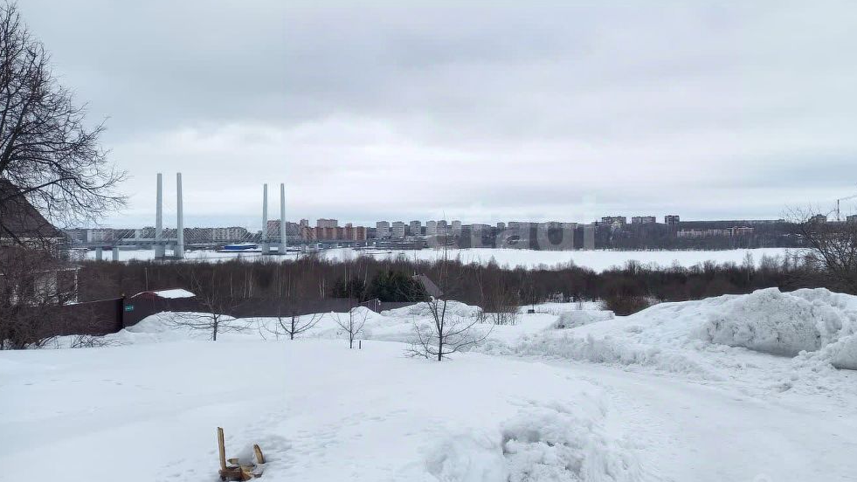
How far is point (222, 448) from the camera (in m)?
5.605
